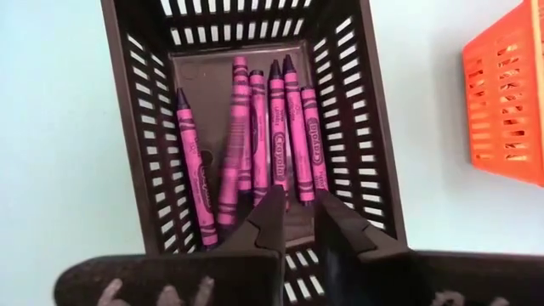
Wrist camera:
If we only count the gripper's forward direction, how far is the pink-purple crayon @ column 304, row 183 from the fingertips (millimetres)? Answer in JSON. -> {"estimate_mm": 43}
